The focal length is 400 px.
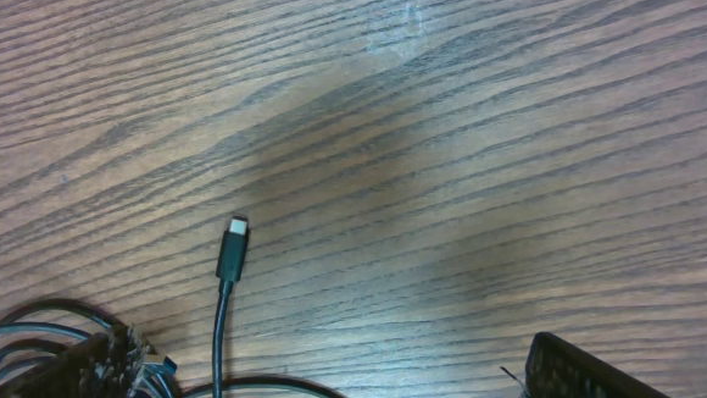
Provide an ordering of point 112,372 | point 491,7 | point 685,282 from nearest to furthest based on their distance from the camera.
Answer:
point 112,372, point 491,7, point 685,282

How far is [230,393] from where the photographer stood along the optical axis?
209mm

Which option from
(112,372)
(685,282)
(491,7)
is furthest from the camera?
(685,282)

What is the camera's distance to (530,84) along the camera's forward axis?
16.7cm

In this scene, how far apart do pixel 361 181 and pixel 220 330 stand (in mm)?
104

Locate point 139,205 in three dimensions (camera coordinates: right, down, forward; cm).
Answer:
(-10.4, 0.3, 18.7)

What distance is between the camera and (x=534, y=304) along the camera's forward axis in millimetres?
189

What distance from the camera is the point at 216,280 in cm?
19.4

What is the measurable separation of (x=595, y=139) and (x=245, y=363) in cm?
19.7

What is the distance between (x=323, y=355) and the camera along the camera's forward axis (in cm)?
20.1

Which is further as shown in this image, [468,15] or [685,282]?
[685,282]

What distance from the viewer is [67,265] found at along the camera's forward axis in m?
0.196

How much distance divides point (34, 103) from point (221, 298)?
0.415ft

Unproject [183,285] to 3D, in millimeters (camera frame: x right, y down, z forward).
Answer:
(-86, 43, 196)

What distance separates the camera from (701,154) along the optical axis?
170 millimetres

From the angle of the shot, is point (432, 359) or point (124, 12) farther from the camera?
point (432, 359)

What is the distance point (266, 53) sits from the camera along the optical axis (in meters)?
0.169

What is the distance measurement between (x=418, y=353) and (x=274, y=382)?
3.04 inches

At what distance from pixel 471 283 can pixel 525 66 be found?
98 mm

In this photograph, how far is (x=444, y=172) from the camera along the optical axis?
17.7cm

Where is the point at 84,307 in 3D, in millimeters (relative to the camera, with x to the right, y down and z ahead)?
(-142, 57, 201)

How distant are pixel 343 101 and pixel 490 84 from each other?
62 mm
